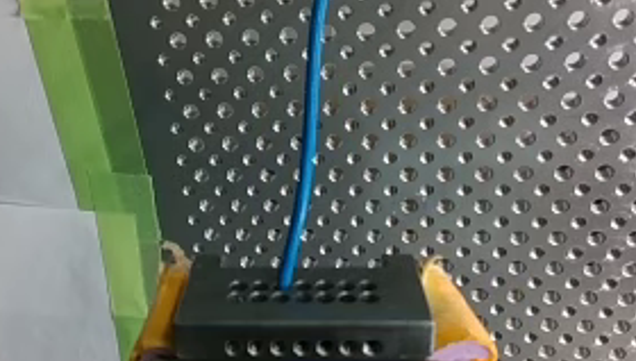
Is the spot at column 19, row 291 nearer the camera than the spot at column 335, row 153 is? (yes/no)
no
10 centimetres — is the spot at column 621, row 78 closer than that to the camera? (yes/no)
no
How much is the distance from the spot at column 548, row 189 to the spot at column 578, row 216? Use cm.
Estimated: 2.3 centimetres.
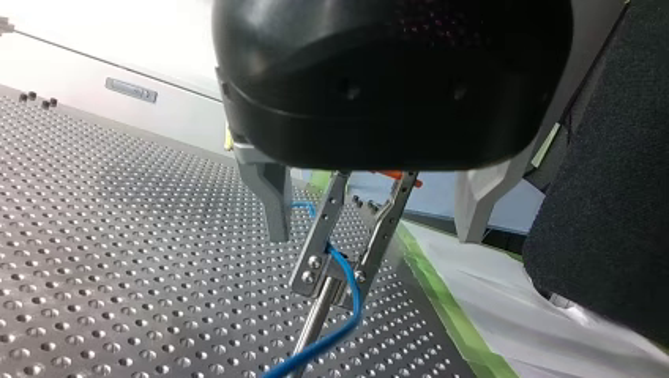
Is the thin upright metal post seen at column 311, row 334 nearer the camera than the spot at column 284, row 282 is? (yes/no)
yes
30 centimetres — is the spot at column 57, row 158 closer than that to the camera? (yes/no)
no
How much is the distance from the spot at column 85, row 298 to the thin upright metal post seen at column 311, row 334? Use cm.
Estimated: 18.8 centimetres.
